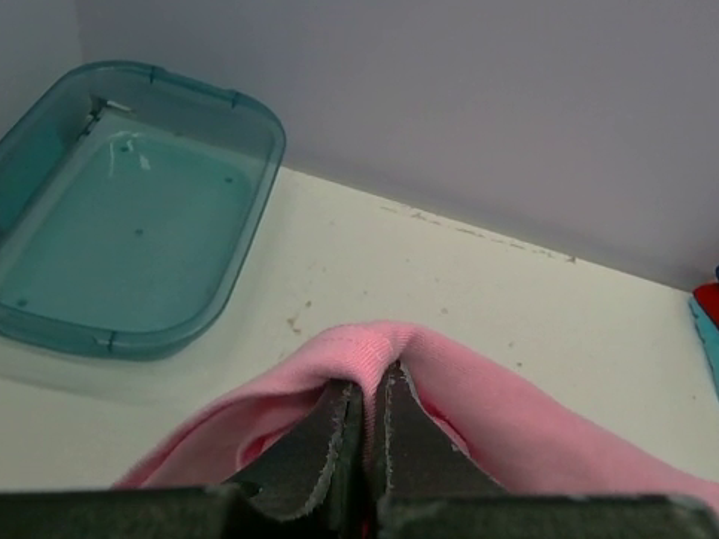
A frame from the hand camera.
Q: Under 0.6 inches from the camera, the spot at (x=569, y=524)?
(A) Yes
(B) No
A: (B) No
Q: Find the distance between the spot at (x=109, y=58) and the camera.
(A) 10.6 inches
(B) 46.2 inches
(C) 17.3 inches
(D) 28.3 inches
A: (D) 28.3 inches
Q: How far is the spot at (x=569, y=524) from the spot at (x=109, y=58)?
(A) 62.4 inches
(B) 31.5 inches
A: (B) 31.5 inches
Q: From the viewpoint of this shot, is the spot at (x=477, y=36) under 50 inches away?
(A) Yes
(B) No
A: (A) Yes
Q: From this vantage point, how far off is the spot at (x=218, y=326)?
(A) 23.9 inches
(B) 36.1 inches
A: (A) 23.9 inches
